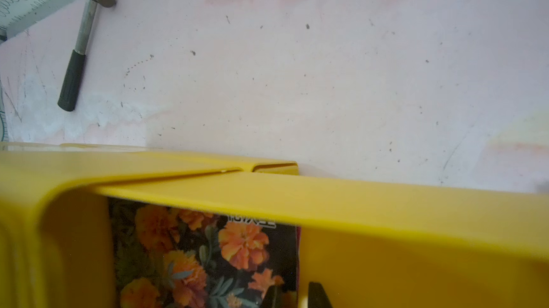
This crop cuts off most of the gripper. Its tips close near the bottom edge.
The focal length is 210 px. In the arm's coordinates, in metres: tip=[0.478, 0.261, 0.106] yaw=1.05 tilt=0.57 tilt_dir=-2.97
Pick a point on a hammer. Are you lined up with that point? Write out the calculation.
Hammer: at (67, 101)
Where the gripper would land: (293, 296)
Offset right in the image ≈ -0.363 m
Offset up in the image ≈ 0.136 m
Image right, in the arm's axes = (cos(yaw), sin(yaw)) = (cos(1.05), sin(1.05)) = (0.498, 0.867)
Image up, in the arm's axes = (-sin(yaw), cos(yaw)) = (-0.867, 0.498)
Move = offset right · image right + offset up · image up = -0.363 · (0.498, 0.867) + 0.136 · (-0.867, 0.498) = (-0.299, -0.247) m
Goal = tip + move = (0.478, 0.261) + (-0.299, -0.247) = (0.179, 0.014) m
Length of the move = √((-0.299)² + (-0.247)²) = 0.388 m
Lined up (within 0.02 m)? 0.388 ≥ 0.02, so no
